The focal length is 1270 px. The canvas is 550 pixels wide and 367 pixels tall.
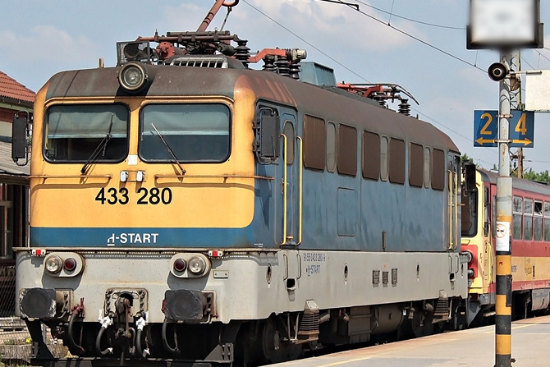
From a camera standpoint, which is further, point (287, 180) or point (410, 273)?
point (410, 273)

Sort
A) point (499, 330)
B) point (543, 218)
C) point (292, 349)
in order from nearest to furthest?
point (499, 330) → point (292, 349) → point (543, 218)

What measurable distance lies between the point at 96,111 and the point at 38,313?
2431 mm

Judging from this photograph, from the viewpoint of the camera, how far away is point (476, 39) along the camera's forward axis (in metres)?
13.6

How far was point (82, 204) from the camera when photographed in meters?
14.6

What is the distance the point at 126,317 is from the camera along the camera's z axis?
550 inches

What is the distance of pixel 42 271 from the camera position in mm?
14455

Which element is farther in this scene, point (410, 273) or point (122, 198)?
point (410, 273)

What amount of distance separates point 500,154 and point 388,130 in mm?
5863

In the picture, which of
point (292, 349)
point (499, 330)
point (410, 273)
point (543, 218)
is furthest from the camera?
point (543, 218)

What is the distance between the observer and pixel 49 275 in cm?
1439

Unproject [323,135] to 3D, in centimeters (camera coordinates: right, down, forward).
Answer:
(62, -62, 1638)

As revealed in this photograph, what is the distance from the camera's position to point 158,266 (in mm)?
14025

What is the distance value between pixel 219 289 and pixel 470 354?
4479 millimetres

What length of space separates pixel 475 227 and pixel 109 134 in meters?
13.0

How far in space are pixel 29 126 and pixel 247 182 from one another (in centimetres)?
283

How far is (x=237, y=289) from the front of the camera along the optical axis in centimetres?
1382

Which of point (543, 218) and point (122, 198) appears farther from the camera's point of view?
point (543, 218)

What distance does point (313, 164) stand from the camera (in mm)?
16008

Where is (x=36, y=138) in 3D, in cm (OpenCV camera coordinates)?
(-280, -53, 1493)

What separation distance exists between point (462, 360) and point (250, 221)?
143 inches

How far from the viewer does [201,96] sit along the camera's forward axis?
47.2 ft

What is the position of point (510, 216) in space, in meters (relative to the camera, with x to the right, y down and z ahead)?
(2.49, 0.35, 13.35)
